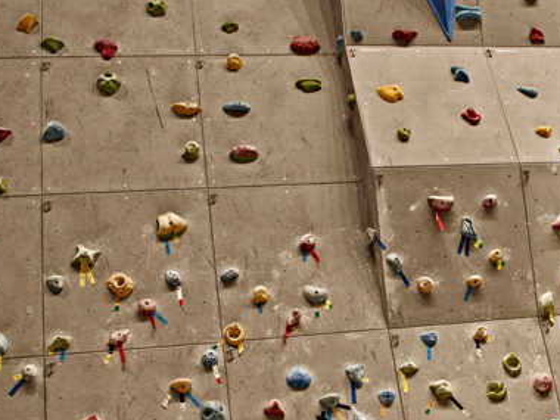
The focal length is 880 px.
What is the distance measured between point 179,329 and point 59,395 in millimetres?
644

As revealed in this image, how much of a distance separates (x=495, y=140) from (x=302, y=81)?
1.19 metres

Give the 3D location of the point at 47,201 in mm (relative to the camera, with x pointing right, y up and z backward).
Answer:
(-1202, 49, -4819)

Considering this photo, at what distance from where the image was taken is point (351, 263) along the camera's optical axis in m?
4.90

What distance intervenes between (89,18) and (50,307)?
170 cm

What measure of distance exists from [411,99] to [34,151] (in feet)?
6.89

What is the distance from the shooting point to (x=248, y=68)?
5.26 m

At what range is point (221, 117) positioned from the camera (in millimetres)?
5125

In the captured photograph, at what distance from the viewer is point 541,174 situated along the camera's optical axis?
4980 millimetres

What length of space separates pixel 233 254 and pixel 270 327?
454 mm

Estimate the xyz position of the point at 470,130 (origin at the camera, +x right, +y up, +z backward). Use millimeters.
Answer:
(1112, 465, -5043)

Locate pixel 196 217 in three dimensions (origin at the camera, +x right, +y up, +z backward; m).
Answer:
(-0.44, -0.04, -4.89)

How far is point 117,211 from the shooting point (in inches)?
191

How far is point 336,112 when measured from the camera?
5243 mm

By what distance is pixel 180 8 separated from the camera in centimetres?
533

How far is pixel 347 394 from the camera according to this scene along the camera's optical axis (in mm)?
4590

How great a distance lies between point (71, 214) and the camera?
4812 millimetres

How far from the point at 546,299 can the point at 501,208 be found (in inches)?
22.5
